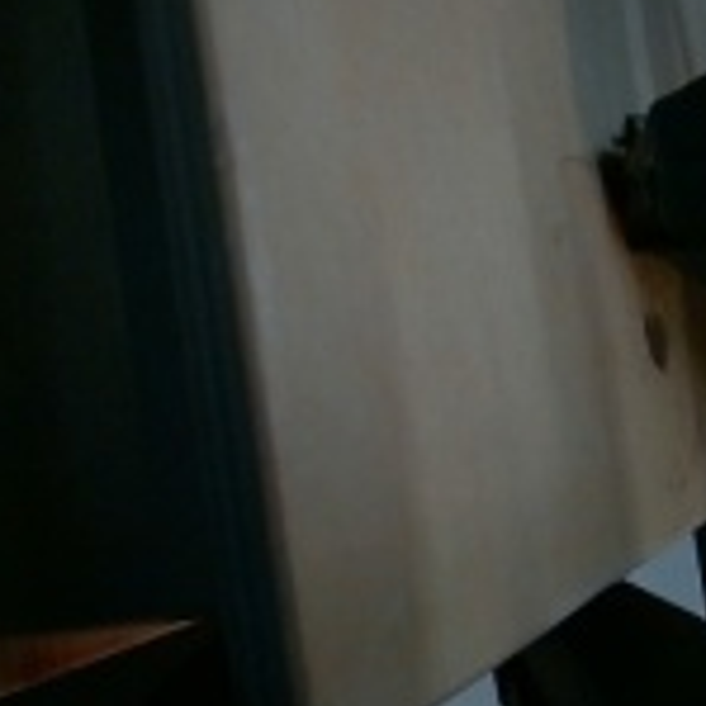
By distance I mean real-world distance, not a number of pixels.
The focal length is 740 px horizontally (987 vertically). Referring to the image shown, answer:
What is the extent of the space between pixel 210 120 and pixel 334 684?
1.45 inches

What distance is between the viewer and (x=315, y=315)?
6.7 cm

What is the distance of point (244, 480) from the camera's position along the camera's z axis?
0.06 meters

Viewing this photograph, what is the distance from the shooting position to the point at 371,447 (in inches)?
2.74

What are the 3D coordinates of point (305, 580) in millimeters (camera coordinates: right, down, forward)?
(-4, 14, 62)

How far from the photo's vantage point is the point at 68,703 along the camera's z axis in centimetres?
14.3

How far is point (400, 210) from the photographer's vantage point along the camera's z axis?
0.08 m

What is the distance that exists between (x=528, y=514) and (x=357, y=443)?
0.091 ft

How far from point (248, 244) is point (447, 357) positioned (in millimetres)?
26

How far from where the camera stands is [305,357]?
0.07m

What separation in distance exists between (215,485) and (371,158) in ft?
0.10

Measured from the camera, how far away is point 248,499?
0.06m

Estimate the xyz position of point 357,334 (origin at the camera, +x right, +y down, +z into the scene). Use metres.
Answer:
(0.001, -0.001, 0.070)

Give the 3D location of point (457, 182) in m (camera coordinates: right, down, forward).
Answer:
(0.012, -0.014, 0.085)

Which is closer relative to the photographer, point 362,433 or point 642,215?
point 362,433

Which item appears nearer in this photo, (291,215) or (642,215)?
(291,215)

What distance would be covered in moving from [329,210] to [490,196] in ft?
0.09

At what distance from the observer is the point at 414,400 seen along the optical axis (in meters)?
0.07

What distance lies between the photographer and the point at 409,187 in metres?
0.08

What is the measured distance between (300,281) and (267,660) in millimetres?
25
